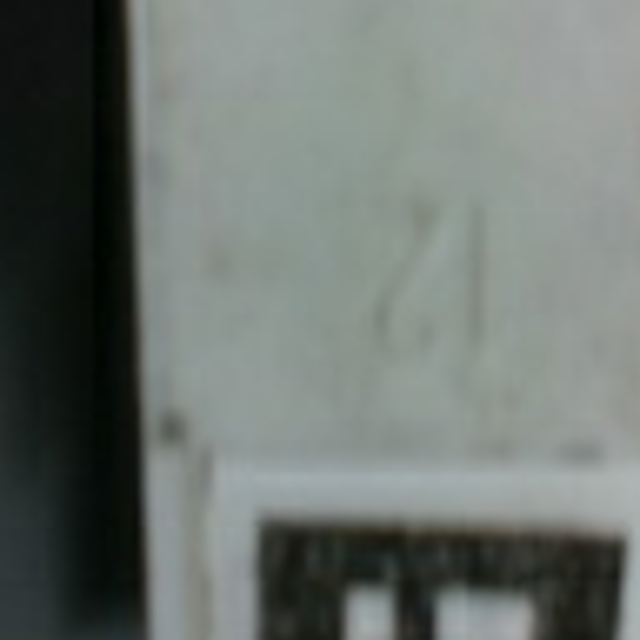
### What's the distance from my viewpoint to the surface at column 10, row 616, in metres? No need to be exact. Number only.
0.09

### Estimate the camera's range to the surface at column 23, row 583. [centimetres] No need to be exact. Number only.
9

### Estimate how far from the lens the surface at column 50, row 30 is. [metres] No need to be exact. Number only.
0.08

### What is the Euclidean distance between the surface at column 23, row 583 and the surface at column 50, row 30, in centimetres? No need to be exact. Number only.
3

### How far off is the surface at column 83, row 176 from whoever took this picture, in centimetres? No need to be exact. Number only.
8

